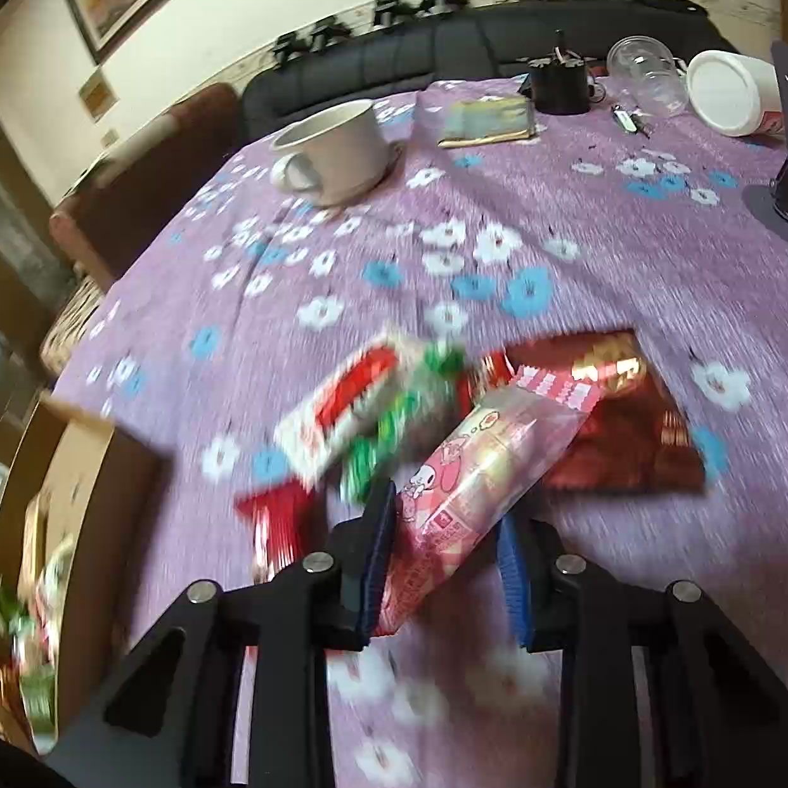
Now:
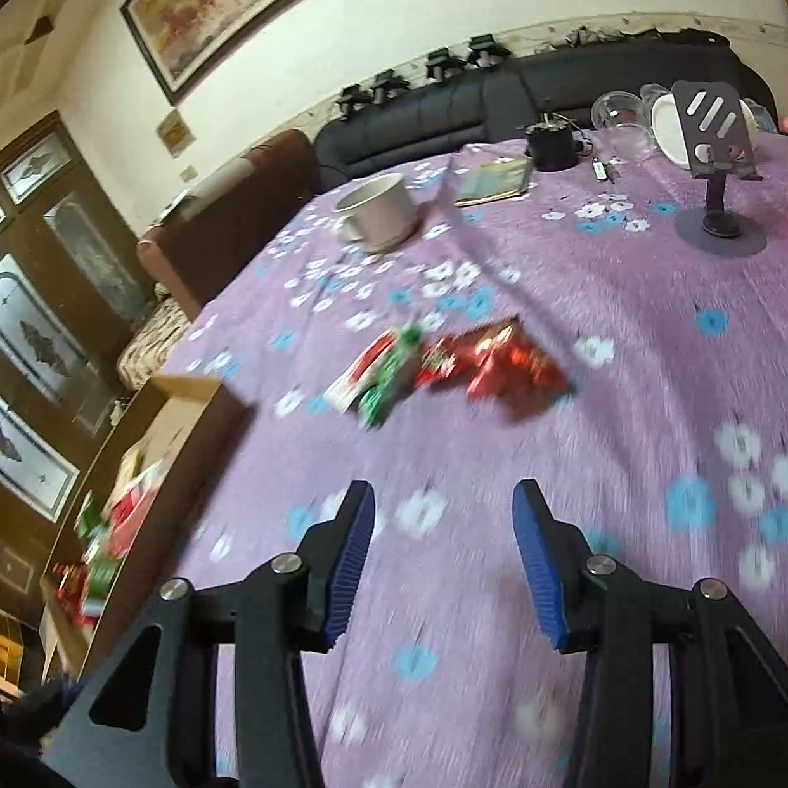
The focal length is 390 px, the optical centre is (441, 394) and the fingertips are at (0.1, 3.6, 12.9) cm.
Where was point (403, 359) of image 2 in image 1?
[431, 399]
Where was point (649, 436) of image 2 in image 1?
out of view
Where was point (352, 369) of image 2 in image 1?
[317, 402]
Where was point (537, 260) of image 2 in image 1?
[598, 229]
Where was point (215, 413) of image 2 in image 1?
[120, 466]
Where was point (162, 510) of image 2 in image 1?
[83, 623]
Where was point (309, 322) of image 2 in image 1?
[240, 313]
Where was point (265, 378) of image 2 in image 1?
[181, 408]
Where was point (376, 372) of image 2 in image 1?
[372, 415]
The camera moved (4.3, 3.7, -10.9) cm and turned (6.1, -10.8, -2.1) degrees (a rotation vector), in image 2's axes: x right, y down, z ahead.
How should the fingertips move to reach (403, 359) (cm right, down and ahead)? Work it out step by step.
Match in image 1: (431, 399)
Lens distortion: small
With the camera's turn undone = (431, 399) rotated by (-6.1, 10.8, 2.1) degrees = (504, 442)
Shift in x = 504 - 403 = 101 px
Pixels from centre = 504 - 441 = 63 px
Depth = (focal length × move right - pixels from centre × move ahead) / shift = (390 × 4.3 - 63 × (-10.9)) / 101 = (1677 - (-686.7)) / 101 = 2363.7 / 101 = 23.4 cm
Right of the camera = (x - centre x) × depth / focal length = (403 - 441) × 23.4 / 390 = -2.3 cm
Down from the camera = (y - centre y) × depth / focal length = (359 - 394) × 23.4 / 390 = -2.1 cm
Offset = (right, down, depth) - fingertips = (-2.3, -2.1, 23.4) - (0.1, 3.6, 12.9) = (-2.4, -5.7, 10.5) cm
Between the fingers? no
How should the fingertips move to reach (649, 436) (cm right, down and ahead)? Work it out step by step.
Match in image 1: out of view, so can't triangulate
Depth ≈ 16.2 cm
Right of the camera ≈ 9.6 cm
Down from the camera ≈ 2.0 cm
Offset = (right, down, depth) - fingertips = (9.6, 2.0, 16.2) - (0.1, 3.6, 12.9) = (9.5, -1.6, 3.3) cm
Between the fingers? no
